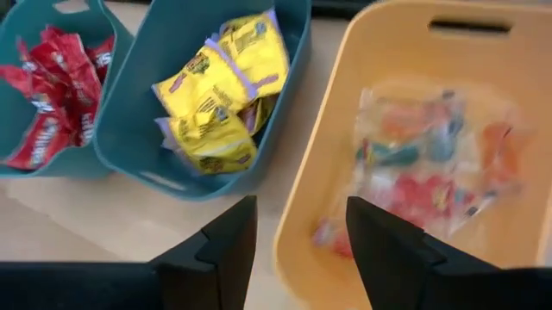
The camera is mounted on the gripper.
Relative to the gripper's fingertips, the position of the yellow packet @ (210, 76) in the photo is higher.
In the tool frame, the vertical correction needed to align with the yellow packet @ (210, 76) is 3.6 cm up.
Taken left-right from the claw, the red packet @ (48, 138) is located 27.0 cm to the left.
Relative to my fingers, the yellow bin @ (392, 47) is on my right.
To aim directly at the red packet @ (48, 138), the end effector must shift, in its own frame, down.
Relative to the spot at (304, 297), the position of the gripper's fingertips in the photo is higher.
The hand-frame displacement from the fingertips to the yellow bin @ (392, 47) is 7.8 cm to the right, 6.0 cm up and 13.6 cm forward.
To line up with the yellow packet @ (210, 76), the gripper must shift left.
